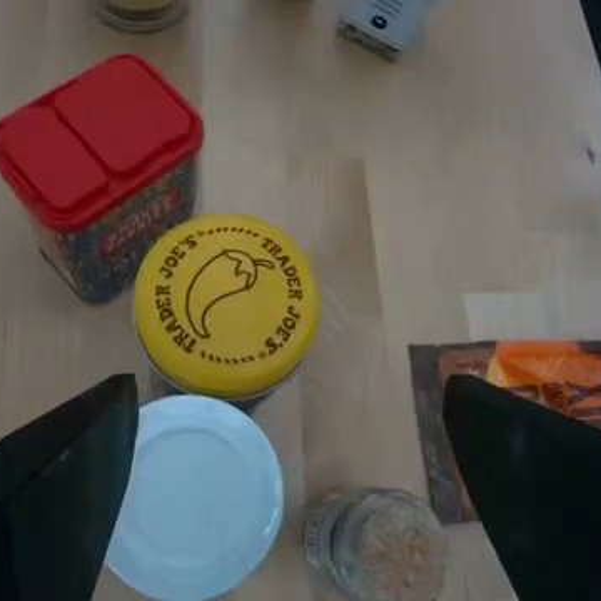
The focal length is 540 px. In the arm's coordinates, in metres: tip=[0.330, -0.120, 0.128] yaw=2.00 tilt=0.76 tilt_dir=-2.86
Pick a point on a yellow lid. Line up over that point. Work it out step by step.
Yellow lid: pixel (226, 308)
Going straight down, the gripper lands at: (274, 421)
Error right in the picture ≈ -0.013 m
Error up in the picture ≈ 0.028 m
Picture right, in the arm's axes = (cos(yaw), sin(yaw)) = (cos(2.00), sin(2.00)) = (-0.416, 0.909)
Picture up, in the arm's axes = (-sin(yaw), cos(yaw)) = (-0.909, -0.416)
Move = error right · picture right + error up · picture up = -0.013 · (-0.416, 0.909) + 0.028 · (-0.909, -0.416) = (-0.020, -0.023) m
New position = tip + move = (0.330, -0.120) + (-0.020, -0.023) = (0.310, -0.143) m
Length of the move = √((-0.020)² + (-0.023)²) = 0.030 m
Lined up to begin with (within 0.02 m)? 0.030 ≥ 0.02, so no
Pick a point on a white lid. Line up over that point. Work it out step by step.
White lid: pixel (199, 498)
Going straight down, the gripper lands at: (274, 421)
Error right in the picture ≈ -0.018 m
Error up in the picture ≈ -0.017 m
Picture right, in the arm's axes = (cos(yaw), sin(yaw)) = (cos(2.00), sin(2.00)) = (-0.416, 0.909)
Picture up, in the arm's axes = (-sin(yaw), cos(yaw)) = (-0.909, -0.416)
Move = error right · picture right + error up · picture up = -0.018 · (-0.416, 0.909) + (-0.017) · (-0.909, -0.416) = (0.023, -0.009) m
New position = tip + move = (0.330, -0.120) + (0.023, -0.009) = (0.353, -0.129) m
Length of the move = √(0.023² + (-0.009)²) = 0.025 m
Lined up to begin with (within 0.02 m)? 0.025 ≥ 0.02, so no
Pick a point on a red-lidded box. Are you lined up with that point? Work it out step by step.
Red-lidded box: pixel (95, 167)
Going straight down, the gripper lands at: (274, 421)
Error right in the picture ≈ -0.054 m
Error up in the picture ≈ 0.084 m
Picture right, in the arm's axes = (cos(yaw), sin(yaw)) = (cos(2.00), sin(2.00)) = (-0.416, 0.909)
Picture up, in the arm's axes = (-sin(yaw), cos(yaw)) = (-0.909, -0.416)
Move = error right · picture right + error up · picture up = -0.054 · (-0.416, 0.909) + 0.084 · (-0.909, -0.416) = (-0.054, -0.084) m
New position = tip + move = (0.330, -0.120) + (-0.054, -0.084) = (0.276, -0.204) m
Length of the move = √((-0.054)² + (-0.084)²) = 0.100 m
Lined up (within 0.02 m)? 0.100 ≥ 0.02, so no
